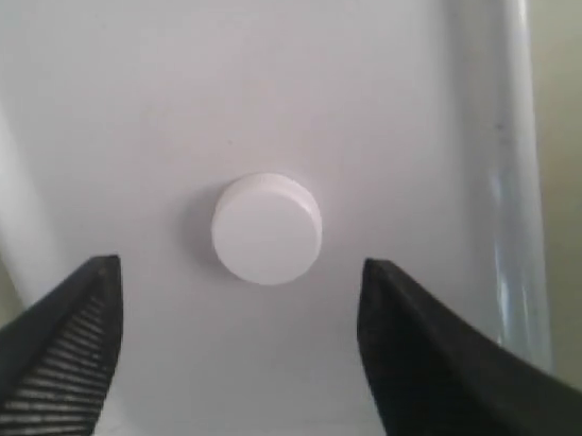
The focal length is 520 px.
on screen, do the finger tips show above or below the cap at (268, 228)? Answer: Below
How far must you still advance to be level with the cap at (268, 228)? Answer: Roughly 60mm
